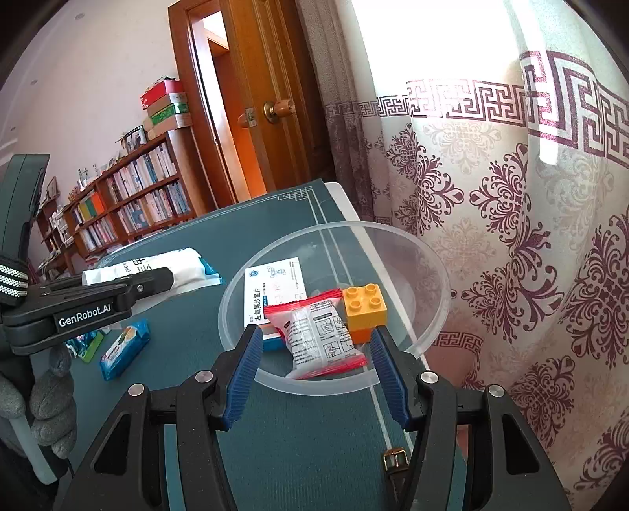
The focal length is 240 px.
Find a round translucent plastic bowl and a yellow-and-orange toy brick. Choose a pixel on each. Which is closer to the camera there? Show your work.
Round translucent plastic bowl: at (406, 282), depth ≈ 24.9 cm
Yellow-and-orange toy brick: at (363, 310), depth ≈ 18.4 cm
Comparison: 18.4 < 24.9
Answer: yellow-and-orange toy brick
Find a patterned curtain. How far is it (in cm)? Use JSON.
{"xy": [511, 196], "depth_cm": 21.2}
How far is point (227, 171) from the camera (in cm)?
136.9
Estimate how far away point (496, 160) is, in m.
0.201
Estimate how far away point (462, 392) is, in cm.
6.8
